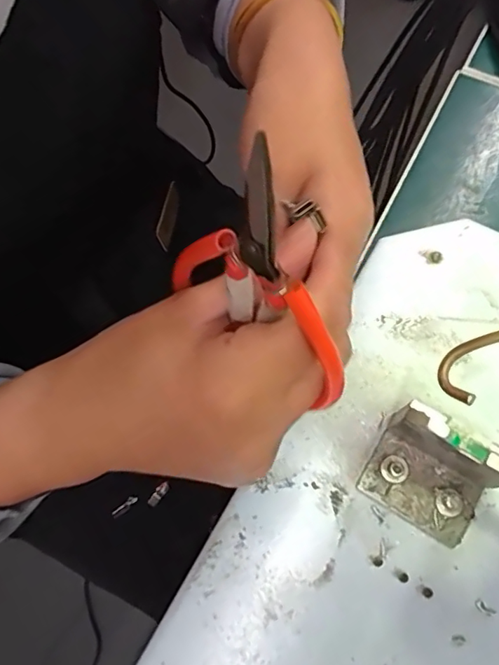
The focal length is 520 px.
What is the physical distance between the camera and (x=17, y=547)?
954 mm

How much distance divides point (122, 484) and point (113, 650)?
62.1 centimetres

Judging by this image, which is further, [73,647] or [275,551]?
[73,647]

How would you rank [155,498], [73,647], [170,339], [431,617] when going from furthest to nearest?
[73,647] > [155,498] > [431,617] > [170,339]

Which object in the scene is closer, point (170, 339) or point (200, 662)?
point (170, 339)

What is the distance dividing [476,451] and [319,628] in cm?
10.2

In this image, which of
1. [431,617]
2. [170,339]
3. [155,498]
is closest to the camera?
[170,339]

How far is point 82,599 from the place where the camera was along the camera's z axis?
911 mm

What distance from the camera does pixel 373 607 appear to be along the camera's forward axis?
22.3 cm

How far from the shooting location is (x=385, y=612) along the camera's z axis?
0.731ft

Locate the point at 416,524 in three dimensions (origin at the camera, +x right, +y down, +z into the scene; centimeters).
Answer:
(7.5, 8.7, 23.1)

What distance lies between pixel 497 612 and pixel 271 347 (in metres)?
0.166

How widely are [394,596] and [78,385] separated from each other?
0.162 meters

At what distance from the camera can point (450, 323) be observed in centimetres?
25.9

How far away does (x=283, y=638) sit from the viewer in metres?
0.222

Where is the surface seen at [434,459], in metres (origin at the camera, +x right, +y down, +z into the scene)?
(0.086, 0.059, 0.239)

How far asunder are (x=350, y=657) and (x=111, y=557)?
275 millimetres

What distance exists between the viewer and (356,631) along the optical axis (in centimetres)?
22.1

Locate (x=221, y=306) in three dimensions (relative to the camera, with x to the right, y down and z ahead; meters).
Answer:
(-0.010, -0.009, 0.179)

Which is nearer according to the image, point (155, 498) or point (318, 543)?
point (318, 543)

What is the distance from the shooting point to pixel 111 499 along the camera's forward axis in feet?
1.401

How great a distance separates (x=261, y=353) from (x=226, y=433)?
0.026 metres

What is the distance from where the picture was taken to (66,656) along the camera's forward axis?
850 mm
